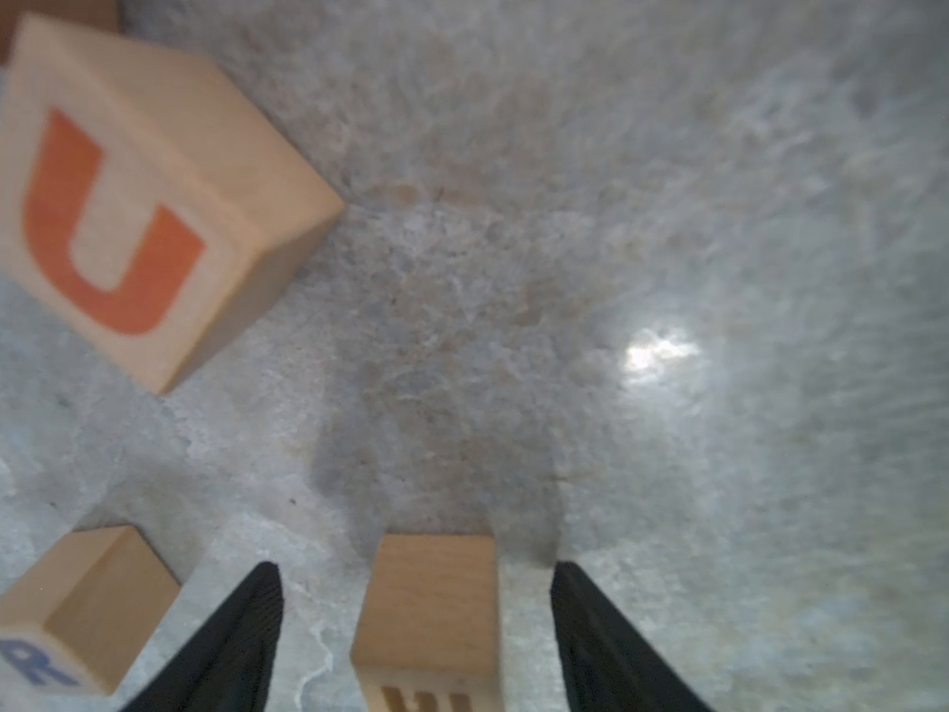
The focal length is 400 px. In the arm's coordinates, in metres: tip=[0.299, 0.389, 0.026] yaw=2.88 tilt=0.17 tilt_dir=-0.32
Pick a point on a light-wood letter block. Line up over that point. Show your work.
Light-wood letter block: at (429, 603)
Where the gripper would land: (426, 582)
Gap right in the image: about 0.001 m
Gap up in the image: about 0.002 m
Image right, in the arm's axes = (cos(yaw), sin(yaw)) = (cos(2.88), sin(2.88)) = (-0.966, 0.259)
Image up, in the arm's axes = (-sin(yaw), cos(yaw)) = (-0.259, -0.966)
Move = gap right * image right + gap up * image up = 0.001 * (-0.966, 0.259) + 0.002 * (-0.259, -0.966) = (-0.001, -0.002) m
Target = tip + move = (0.299, 0.389) + (-0.001, -0.002) = (0.298, 0.387) m
Length of the move = sqrt((-0.001)^2 + (-0.002)^2) = 0.002 m
Lined up before the move (within 0.02 m)? 0.002 < 0.02, so yes
